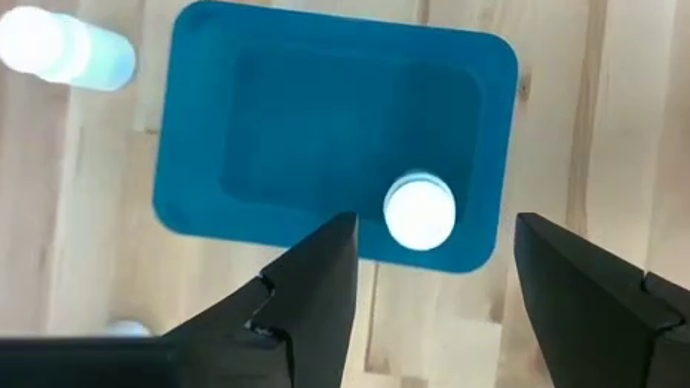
the round white cap located at 419,204 grasp width:
36 mm
viewer distance to the round white cap located at 419,204:
251 mm
the bottle located at 52,46 observed depth:
259 mm
